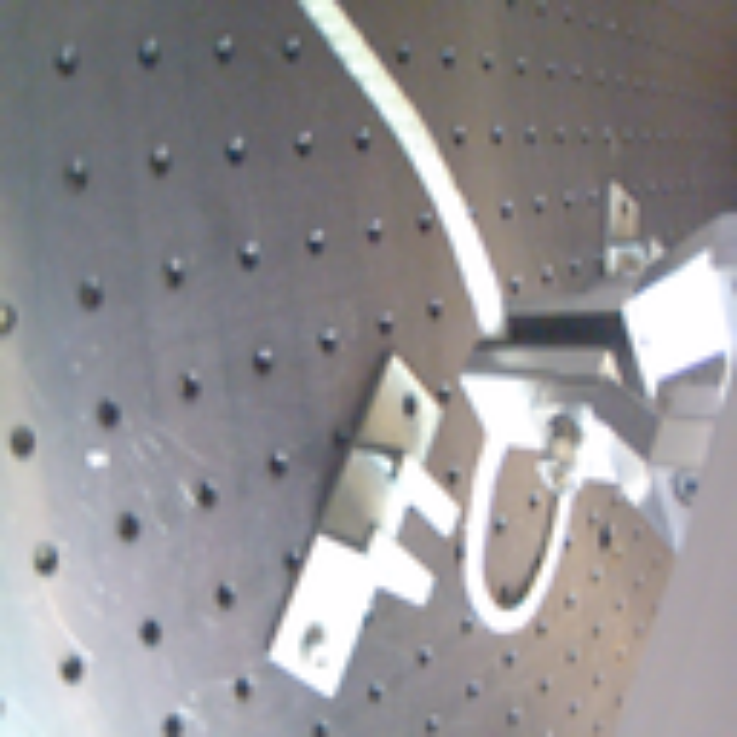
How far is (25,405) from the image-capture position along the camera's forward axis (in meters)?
0.137

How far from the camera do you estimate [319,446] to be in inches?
7.53

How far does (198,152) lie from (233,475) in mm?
71

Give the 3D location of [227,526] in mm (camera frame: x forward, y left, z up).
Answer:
(172, 40, -35)

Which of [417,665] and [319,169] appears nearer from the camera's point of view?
[319,169]

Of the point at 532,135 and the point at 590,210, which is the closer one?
the point at 532,135

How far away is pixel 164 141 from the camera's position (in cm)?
15.9

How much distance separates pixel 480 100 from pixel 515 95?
0.025 metres

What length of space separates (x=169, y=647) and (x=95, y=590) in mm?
26

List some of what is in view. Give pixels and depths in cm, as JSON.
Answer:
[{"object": "fixture", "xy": [371, 538], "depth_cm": 17.1}]

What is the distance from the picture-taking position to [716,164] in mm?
412

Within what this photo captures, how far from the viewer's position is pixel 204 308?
0.549 ft

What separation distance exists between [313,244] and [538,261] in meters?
0.117

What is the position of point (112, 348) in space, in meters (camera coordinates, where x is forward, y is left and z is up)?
(0.151, 0.067, 0.004)

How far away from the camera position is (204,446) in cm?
16.7

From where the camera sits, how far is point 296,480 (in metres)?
0.186

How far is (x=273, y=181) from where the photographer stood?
18.1 centimetres

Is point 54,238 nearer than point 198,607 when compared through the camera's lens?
Yes
